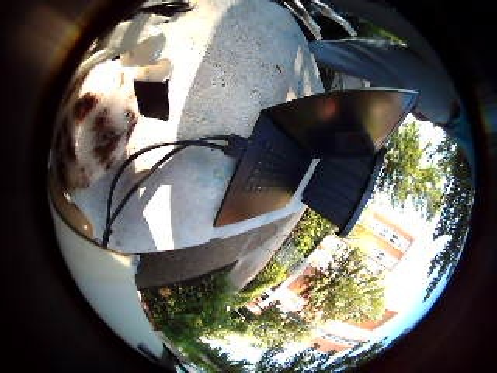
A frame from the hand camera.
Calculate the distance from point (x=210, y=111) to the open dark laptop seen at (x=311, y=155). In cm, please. Roughly 39 cm.
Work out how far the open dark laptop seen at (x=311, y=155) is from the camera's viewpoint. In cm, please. Roughly 43 cm.
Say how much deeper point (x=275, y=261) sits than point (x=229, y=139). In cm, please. Roughly 379 cm.
